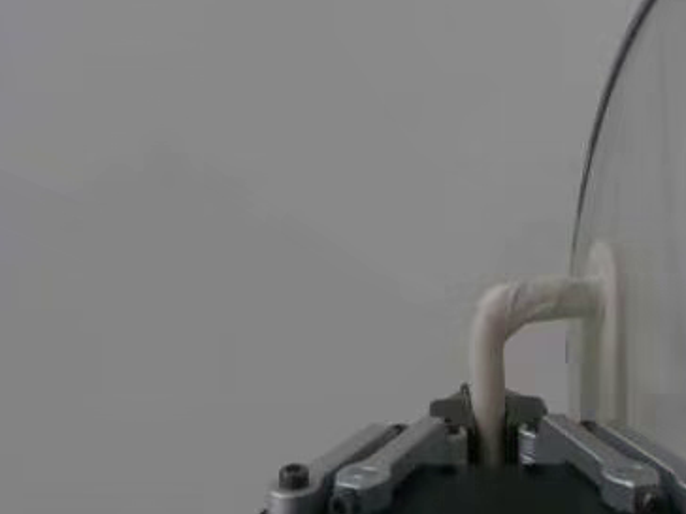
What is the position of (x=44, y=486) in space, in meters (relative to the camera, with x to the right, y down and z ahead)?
(-0.268, 0.210, 0.615)

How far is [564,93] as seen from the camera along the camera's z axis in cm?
52.3

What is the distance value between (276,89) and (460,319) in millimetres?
265

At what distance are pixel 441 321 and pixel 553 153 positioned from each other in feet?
0.582

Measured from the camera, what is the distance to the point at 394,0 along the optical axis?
1.826ft

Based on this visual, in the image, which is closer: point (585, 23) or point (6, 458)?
point (585, 23)

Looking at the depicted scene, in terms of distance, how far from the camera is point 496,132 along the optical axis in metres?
0.535

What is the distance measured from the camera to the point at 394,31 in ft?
1.824

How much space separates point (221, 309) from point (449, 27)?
32.5cm

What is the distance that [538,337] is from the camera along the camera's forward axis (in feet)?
1.716

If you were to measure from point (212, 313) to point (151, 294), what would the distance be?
59mm

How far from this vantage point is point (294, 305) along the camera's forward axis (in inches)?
22.42

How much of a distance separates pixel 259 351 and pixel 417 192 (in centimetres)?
20.0

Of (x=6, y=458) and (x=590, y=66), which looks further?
(x=6, y=458)

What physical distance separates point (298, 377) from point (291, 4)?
1.102ft

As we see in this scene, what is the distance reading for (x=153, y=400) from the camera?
23.46 inches

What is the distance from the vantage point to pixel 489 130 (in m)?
0.536

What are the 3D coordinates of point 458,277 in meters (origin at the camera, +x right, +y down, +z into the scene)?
(0.103, 0.018, 0.539)

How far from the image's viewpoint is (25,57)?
0.620 metres

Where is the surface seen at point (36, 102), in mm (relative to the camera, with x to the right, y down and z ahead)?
(-275, -141, 619)
